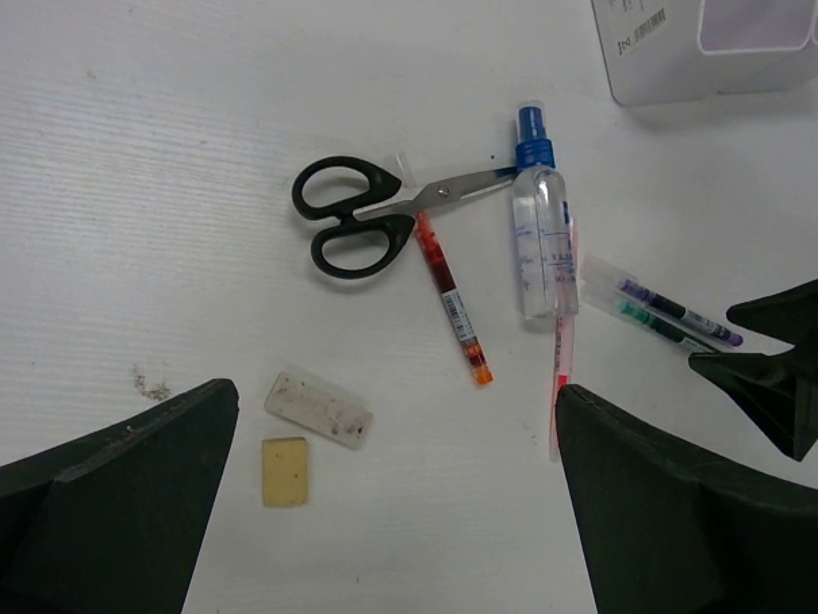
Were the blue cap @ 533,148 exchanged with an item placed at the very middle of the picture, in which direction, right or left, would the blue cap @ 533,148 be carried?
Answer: Left.
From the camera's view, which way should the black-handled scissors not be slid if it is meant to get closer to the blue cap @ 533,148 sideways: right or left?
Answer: Left.
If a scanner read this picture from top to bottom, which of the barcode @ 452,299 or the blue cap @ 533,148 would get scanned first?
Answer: The blue cap.
